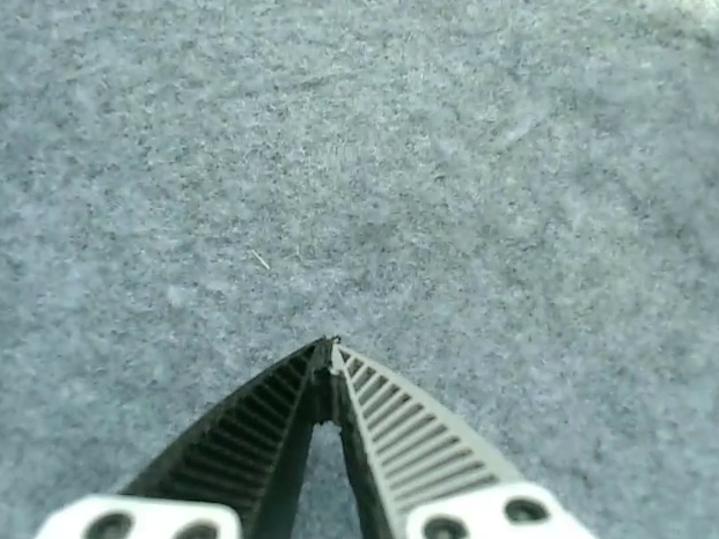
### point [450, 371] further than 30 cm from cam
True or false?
False.

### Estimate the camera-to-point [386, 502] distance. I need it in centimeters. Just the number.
8.1

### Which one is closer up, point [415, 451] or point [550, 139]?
point [415, 451]

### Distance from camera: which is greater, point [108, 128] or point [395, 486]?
point [108, 128]

